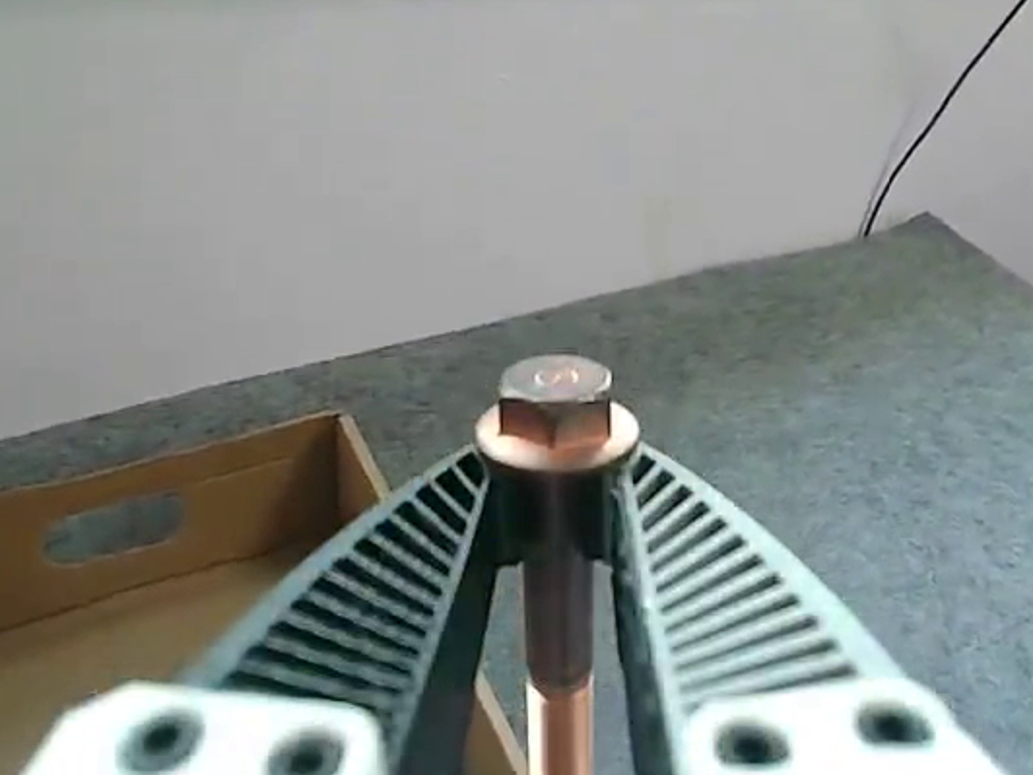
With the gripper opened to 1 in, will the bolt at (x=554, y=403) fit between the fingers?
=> Yes.
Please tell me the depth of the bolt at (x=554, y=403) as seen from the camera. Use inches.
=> 4.3
